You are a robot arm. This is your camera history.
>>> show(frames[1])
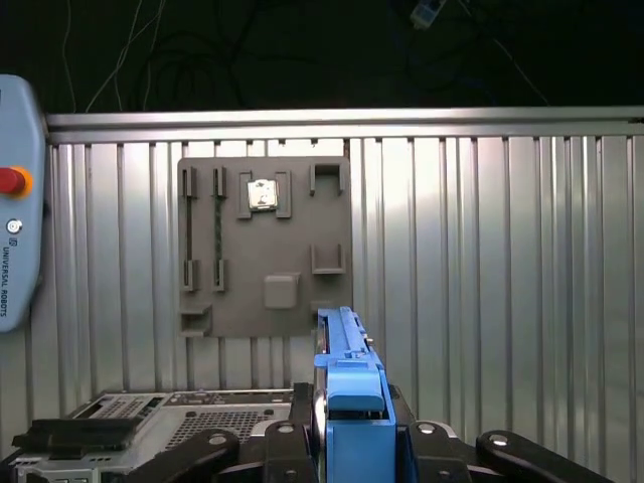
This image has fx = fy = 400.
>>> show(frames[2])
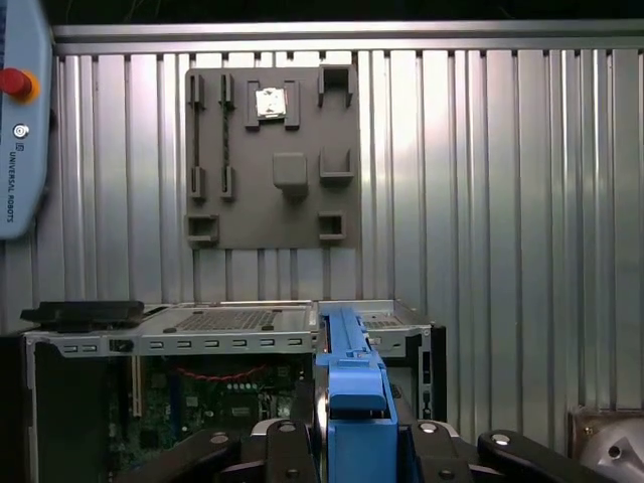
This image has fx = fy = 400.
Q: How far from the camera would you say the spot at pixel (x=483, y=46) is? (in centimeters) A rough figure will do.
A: About 48 cm.
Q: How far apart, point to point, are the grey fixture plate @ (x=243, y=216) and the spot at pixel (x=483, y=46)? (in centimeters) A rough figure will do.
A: About 36 cm.
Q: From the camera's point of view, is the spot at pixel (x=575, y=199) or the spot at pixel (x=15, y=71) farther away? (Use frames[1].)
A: The spot at pixel (x=15, y=71).
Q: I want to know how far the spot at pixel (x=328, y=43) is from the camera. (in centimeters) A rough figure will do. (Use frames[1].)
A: About 129 cm.
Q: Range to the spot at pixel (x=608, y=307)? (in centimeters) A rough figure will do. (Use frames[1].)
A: About 49 cm.
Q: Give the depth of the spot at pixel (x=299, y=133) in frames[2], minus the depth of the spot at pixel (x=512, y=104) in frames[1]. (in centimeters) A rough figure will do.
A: -84 cm.
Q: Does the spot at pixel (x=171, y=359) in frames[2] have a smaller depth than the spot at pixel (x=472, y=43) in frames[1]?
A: Yes.
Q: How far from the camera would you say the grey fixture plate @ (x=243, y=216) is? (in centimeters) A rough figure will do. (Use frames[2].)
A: About 48 cm.
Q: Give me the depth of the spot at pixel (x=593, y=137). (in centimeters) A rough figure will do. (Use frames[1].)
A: About 49 cm.
